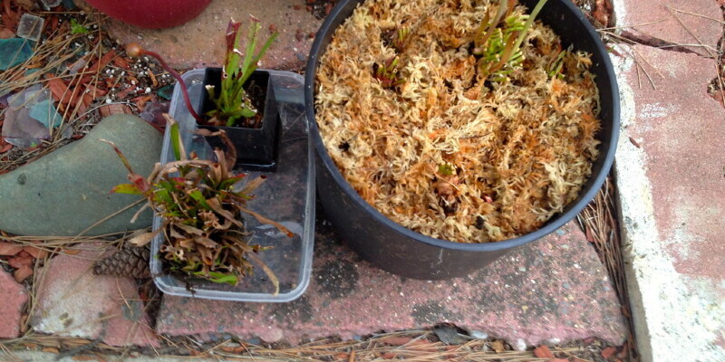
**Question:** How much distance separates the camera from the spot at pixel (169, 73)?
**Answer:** 60.6 cm.

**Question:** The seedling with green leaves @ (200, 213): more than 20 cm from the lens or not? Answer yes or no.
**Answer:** Yes.

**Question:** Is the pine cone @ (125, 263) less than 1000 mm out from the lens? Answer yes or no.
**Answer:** Yes.

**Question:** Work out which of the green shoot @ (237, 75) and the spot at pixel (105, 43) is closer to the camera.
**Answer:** The green shoot @ (237, 75).

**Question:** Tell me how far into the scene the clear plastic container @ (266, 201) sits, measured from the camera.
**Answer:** 55.9 cm.

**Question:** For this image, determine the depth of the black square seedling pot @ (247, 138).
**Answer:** 50.0 cm.

